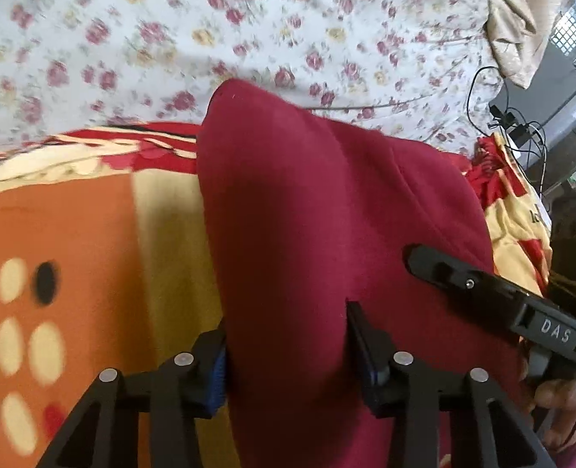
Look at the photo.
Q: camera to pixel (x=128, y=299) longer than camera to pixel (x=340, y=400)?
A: yep
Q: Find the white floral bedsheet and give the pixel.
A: (x=218, y=25)
